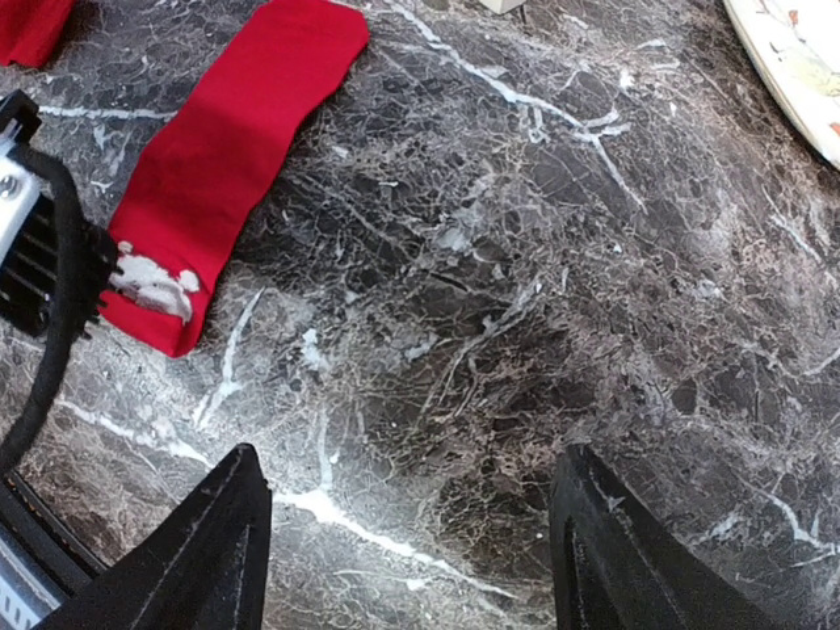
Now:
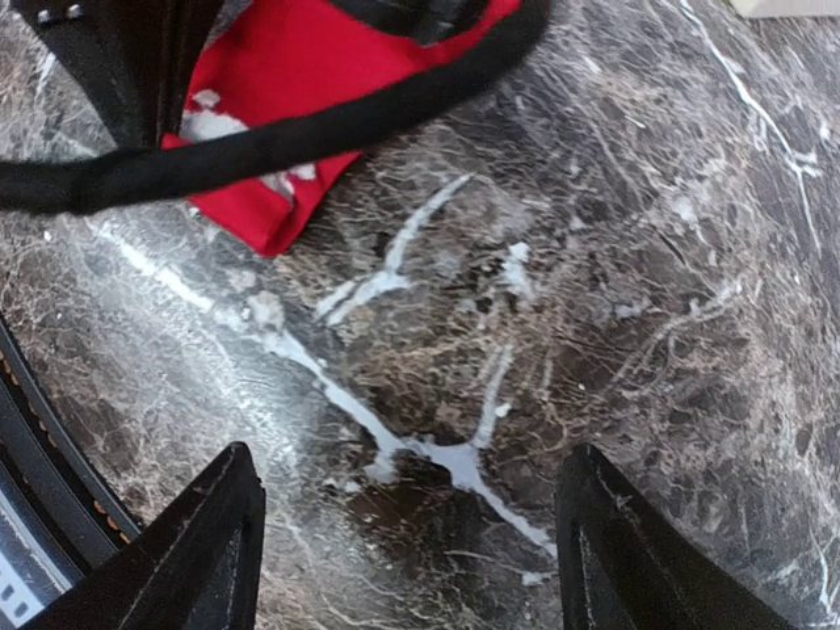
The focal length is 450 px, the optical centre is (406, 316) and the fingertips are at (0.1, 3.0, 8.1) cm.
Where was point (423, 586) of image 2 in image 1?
[330, 602]
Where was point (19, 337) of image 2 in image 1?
[32, 484]
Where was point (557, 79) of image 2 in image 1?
[312, 180]
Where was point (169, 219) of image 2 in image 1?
[93, 383]
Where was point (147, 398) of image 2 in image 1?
[116, 504]
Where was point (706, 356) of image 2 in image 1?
[517, 362]
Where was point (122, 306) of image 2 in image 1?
[85, 447]
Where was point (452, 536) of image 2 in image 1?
[334, 559]
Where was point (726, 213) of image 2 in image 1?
[505, 223]
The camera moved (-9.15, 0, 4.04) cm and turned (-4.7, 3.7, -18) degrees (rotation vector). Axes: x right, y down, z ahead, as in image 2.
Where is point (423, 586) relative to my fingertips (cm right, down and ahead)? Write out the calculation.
In image 1: (330, 602)
Lens distortion: too large to triangulate
Depth ≈ 14.6 cm
Right of the camera ≈ 0.6 cm
Down from the camera ≈ 10.0 cm
From the fingertips = (right, down, depth) - fingertips = (0.6, 10.0, 14.6) - (0.1, 3.0, 8.1) = (0.5, 7.0, 6.5) cm
Between the fingers? no
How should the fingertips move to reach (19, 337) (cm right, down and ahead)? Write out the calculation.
In image 1: (32, 484)
Lens distortion: too large to triangulate
Depth ≈ 14.0 cm
Right of the camera ≈ -16.2 cm
Down from the camera ≈ 0.9 cm
From the fingertips = (right, down, depth) - fingertips = (-16.2, 0.9, 14.0) - (0.1, 3.0, 8.1) = (-16.3, -2.1, 5.9) cm
Between the fingers? no
